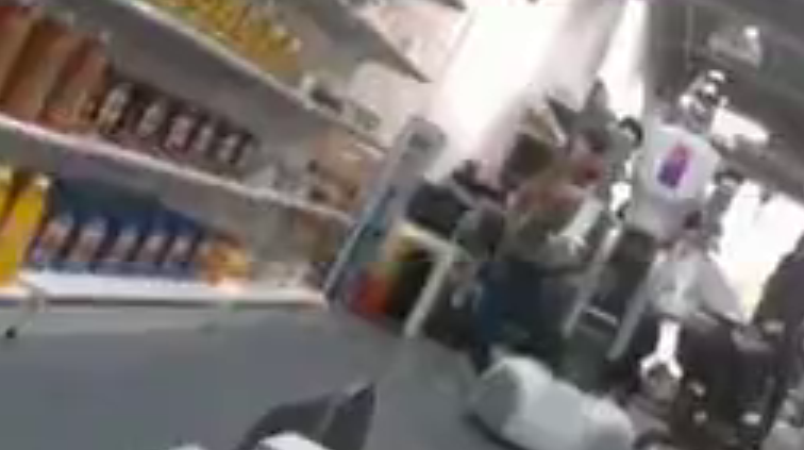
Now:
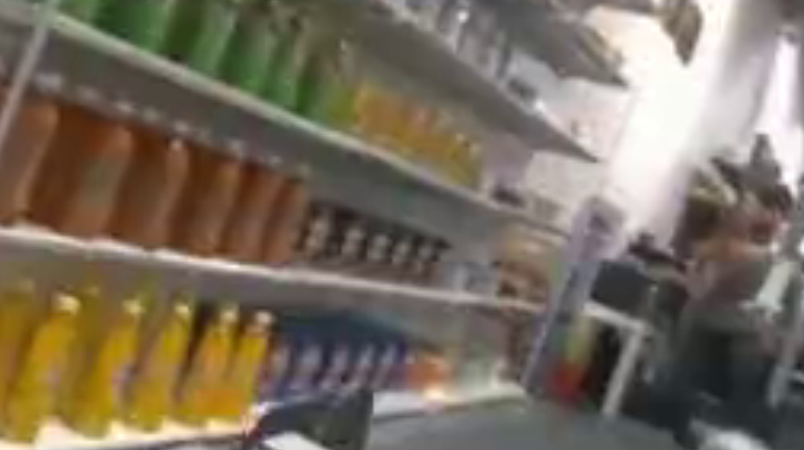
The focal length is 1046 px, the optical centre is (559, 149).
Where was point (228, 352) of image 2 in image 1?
out of view
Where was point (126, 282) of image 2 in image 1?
out of view
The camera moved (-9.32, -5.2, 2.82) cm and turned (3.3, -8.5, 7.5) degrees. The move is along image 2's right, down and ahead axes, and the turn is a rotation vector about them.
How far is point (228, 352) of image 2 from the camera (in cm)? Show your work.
Same point in image 1: out of view, so can't triangulate
Depth: about 245.9 cm
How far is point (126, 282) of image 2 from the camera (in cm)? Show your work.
Same point in image 1: out of view, so can't triangulate
Depth: about 208.1 cm
